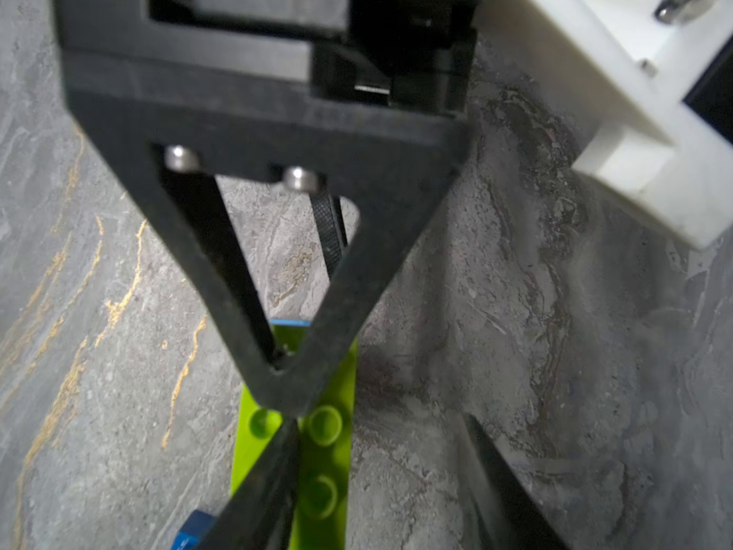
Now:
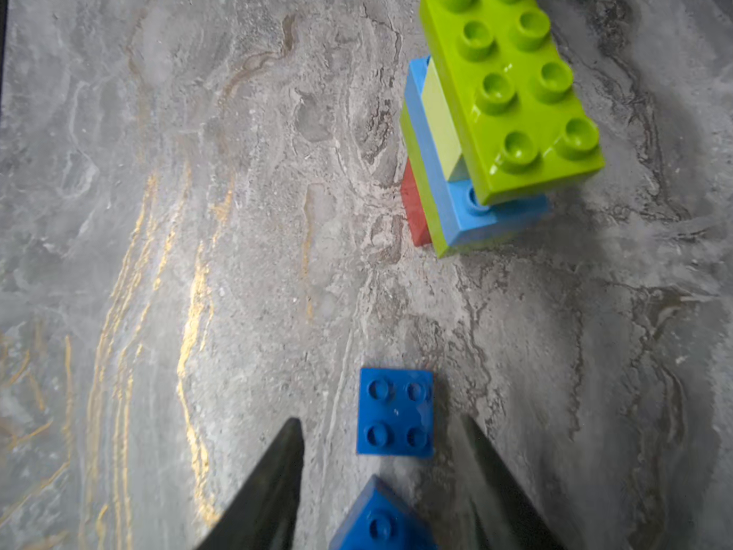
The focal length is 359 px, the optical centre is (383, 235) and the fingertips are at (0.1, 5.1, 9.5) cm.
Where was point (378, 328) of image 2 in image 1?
[223, 476]
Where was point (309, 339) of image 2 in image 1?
[155, 468]
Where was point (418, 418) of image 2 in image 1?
out of view
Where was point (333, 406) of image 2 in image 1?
[155, 540]
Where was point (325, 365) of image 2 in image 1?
[161, 498]
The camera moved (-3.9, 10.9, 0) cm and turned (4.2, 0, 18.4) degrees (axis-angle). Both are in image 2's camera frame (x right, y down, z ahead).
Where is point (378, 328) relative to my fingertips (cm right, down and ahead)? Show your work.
In image 1: (223, 476)
Lens distortion: small
Corrected for the turn = (223, 476) rotated by (-4.2, 0, -18.4) degrees = (307, 557)
Shift in y = 557 - 328 = 229 px
Pixels from centre = 557 - 235 = 322 px
Depth = (focal length × move down - pixels from centre × move ahead) / shift = (359 × 10.9 - 322 × 0) / 229 = (3913.1 - 0) / 229 = 3913.1 / 229 = 17.1 cm
Right of the camera ≈ -0.2 cm
Down from the camera ≈ 4.1 cm
From the fingertips = (right, down, depth) - fingertips = (-0.2, 4.1, 17.1) - (0.1, 5.1, 9.5) = (-0.3, -1.0, 7.6) cm
Between the fingers? no
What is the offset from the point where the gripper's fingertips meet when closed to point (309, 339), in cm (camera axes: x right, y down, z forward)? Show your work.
In image 1: (155, 468)
Lens distortion: small
Corrected for the turn = (155, 468) rotated by (-4.2, 0, -18.4) degrees = (236, 572)
Shift in y = 572 - 339 = 233 px
Pixels from centre = 572 - 235 = 337 px
Depth = (focal length × move down - pixels from centre × move ahead) / shift = (359 × 10.9 - 337 × 0) / 233 = (3913.1 - 0) / 233 = 3913.1 / 233 = 16.8 cm
Right of the camera ≈ -3.5 cm
Down from the camera ≈ 4.5 cm
From the fingertips = (right, down, depth) - fingertips = (-3.5, 4.5, 16.8) - (0.1, 5.1, 9.5) = (-3.6, -0.6, 7.3) cm
Between the fingers? no
